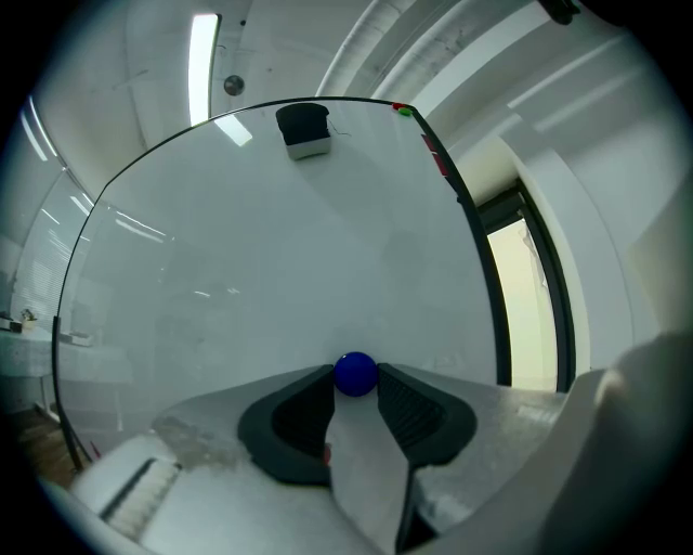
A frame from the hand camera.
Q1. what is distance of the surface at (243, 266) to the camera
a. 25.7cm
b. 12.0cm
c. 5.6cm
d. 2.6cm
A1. b

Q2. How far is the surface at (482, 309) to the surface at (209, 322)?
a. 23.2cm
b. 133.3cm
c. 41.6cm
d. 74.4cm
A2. a

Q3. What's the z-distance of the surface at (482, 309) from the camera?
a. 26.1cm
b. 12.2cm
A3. b

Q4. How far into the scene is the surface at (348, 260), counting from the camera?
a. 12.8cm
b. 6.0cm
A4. a

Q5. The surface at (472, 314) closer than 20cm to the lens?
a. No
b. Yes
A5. b

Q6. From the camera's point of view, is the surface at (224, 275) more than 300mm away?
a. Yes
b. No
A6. b

